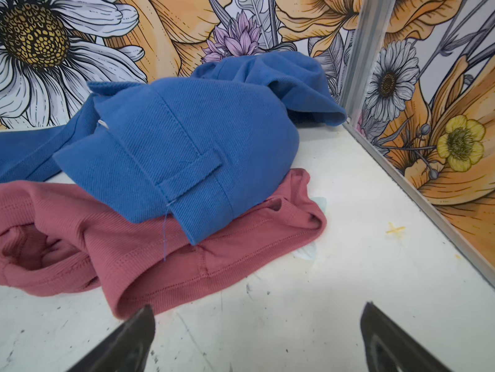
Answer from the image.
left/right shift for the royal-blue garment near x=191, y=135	left by 0.048 meters
